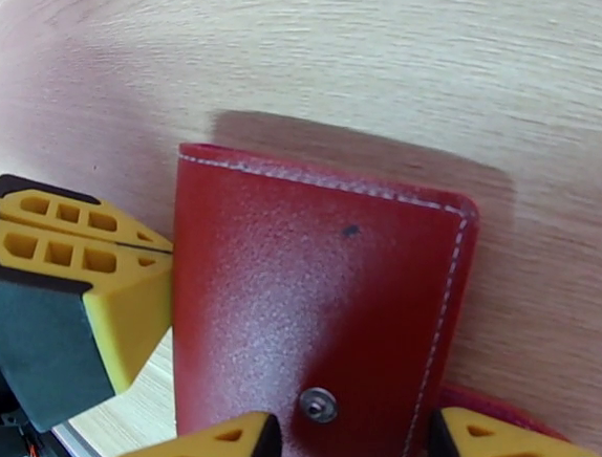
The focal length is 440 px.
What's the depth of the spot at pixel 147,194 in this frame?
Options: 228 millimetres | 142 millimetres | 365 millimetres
142 millimetres
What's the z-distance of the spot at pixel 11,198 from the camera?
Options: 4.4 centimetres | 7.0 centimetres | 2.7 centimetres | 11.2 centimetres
11.2 centimetres
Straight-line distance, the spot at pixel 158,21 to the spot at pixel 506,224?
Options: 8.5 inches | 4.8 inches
4.8 inches
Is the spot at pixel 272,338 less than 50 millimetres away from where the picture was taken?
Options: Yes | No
No
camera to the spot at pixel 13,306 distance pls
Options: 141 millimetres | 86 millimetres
86 millimetres
